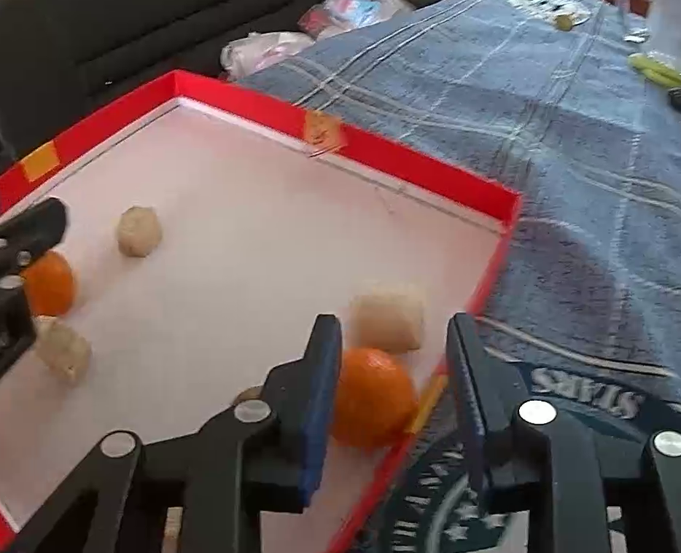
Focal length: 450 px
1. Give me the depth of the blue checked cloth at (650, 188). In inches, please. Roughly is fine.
9 in
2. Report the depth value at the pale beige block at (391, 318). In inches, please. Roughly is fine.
7 in
